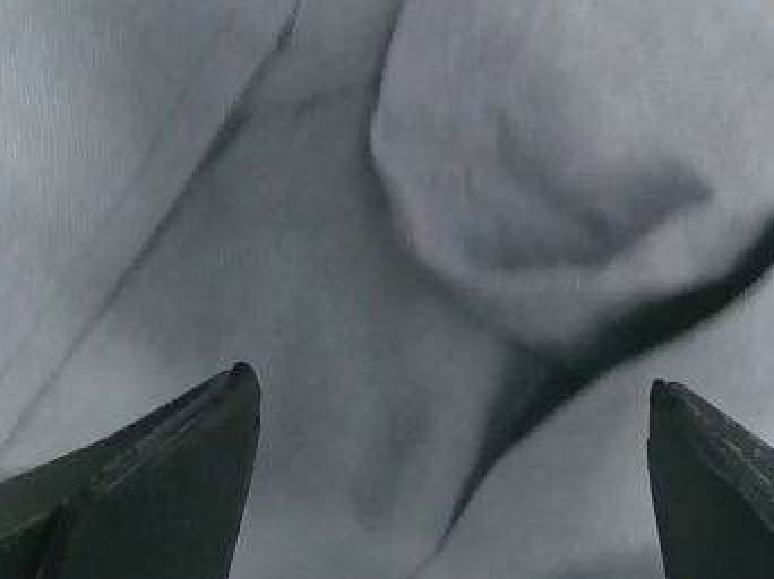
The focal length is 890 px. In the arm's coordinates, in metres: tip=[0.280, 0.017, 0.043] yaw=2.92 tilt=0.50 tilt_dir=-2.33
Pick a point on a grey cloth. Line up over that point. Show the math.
Grey cloth: at (394, 182)
Spot straight below the gripper: (416, 315)
Error right in the image ≈ -0.003 m
Error up in the image ≈ 0.028 m
Image right, in the arm's axes = (cos(yaw), sin(yaw)) = (cos(2.92), sin(2.92)) = (-0.976, 0.220)
Image up, in the arm's axes = (-sin(yaw), cos(yaw)) = (-0.220, -0.976)
Move = error right · image right + error up · image up = -0.003 · (-0.976, 0.220) + 0.028 · (-0.220, -0.976) = (-0.003, -0.028) m
Target = tip + move = (0.280, 0.017) + (-0.003, -0.028) = (0.277, -0.011) m
Length of the move = √((-0.003)² + (-0.028)²) = 0.028 m
Lined up before the move (within 0.02 m)? 0.028 ≥ 0.02, so no
